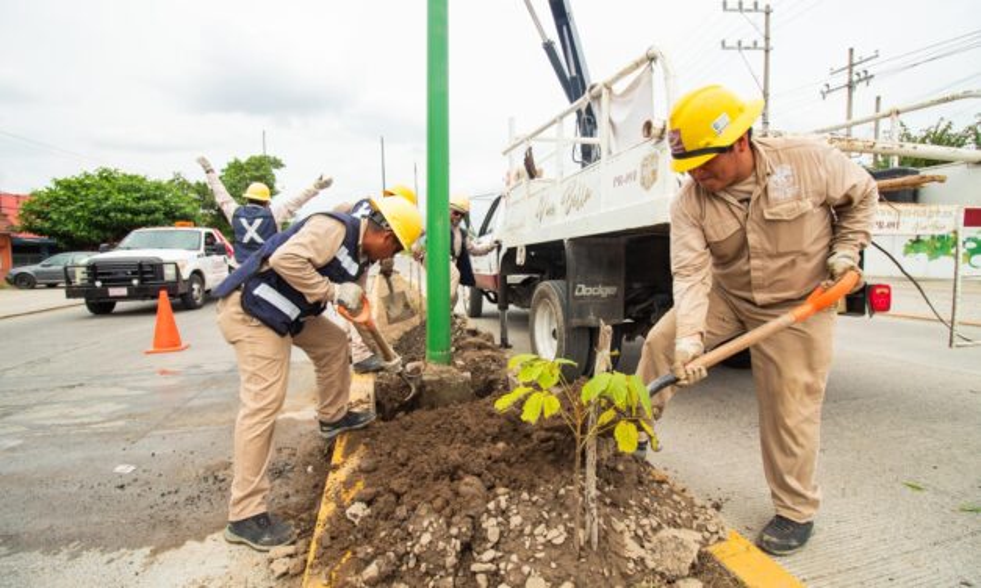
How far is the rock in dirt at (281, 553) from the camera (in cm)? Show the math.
Opposite edges: (267, 555), (296, 548)
True size ~ 12.8 cm
Apparent size = sqrt((296 - 267)**2 + (555 - 548)**2) = 30 px
Focal length ~ 510 px
Distance from the camera = focal length * true size / apparent size = 510 * 12.8 / 30 = 217.6 cm
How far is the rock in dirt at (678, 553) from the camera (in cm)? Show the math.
Opposite edges: (647, 547), (701, 547)
True size ~ 20.1 cm
Apparent size = 701 - 647 = 54 px
Distance from the camera = focal length * true size / apparent size = 510 * 20.1 / 54 = 189.8 cm
